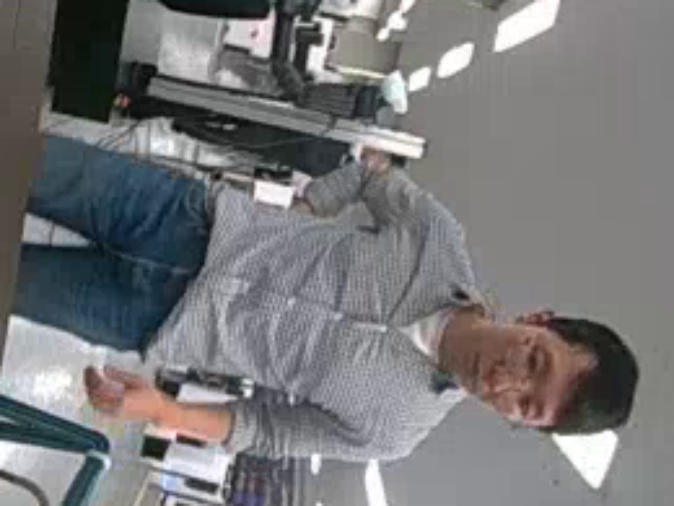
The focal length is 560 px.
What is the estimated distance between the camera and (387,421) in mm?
1034

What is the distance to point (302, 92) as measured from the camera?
2108 millimetres

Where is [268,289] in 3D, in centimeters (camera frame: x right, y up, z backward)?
(-12.5, -6.5, -100.0)

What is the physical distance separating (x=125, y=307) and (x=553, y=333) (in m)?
0.715

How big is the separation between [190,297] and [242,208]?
0.638 ft

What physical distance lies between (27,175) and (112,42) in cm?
159.3

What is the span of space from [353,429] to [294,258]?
0.336 metres

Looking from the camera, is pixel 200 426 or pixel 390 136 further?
pixel 390 136

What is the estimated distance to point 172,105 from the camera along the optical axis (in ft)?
7.592

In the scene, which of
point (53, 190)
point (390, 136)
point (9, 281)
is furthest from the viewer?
point (390, 136)

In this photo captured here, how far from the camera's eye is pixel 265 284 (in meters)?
1.001

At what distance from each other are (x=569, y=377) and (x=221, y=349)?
55.9cm

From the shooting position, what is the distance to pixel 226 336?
0.991 meters

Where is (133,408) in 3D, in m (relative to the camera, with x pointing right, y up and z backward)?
(-0.365, -0.280, -0.971)

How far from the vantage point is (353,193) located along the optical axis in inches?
47.67

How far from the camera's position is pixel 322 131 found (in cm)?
233.8

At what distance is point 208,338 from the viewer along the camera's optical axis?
997 mm

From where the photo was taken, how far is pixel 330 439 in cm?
107.5

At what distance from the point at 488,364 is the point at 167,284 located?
0.559m

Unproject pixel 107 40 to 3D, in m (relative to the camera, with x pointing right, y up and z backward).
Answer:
(-0.872, 0.812, -2.032)

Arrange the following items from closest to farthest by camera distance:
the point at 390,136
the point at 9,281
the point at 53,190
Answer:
1. the point at 9,281
2. the point at 53,190
3. the point at 390,136
